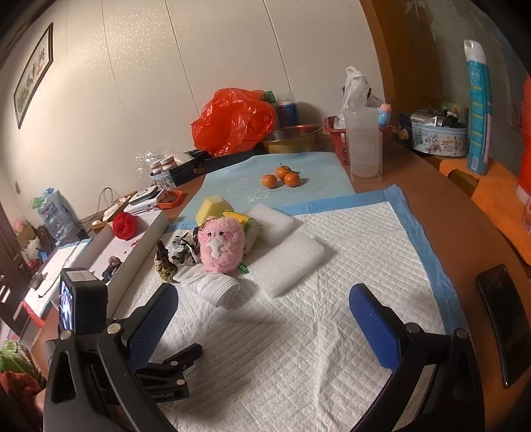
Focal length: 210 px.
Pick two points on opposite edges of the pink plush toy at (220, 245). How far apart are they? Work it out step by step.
Real size ≈ 5.9 cm
Edges: (200, 247), (244, 243)
Apparent size = sqrt((244 - 200)^2 + (247 - 243)^2) = 44 px
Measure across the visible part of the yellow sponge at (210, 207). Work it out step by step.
Real size ≈ 5.6 cm
Edges: (196, 213), (226, 201)
Apparent size = sqrt((226 - 196)^2 + (213 - 201)^2) = 32 px
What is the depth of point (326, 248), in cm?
26.9
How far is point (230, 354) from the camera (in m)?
0.180
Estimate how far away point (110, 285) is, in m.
0.256
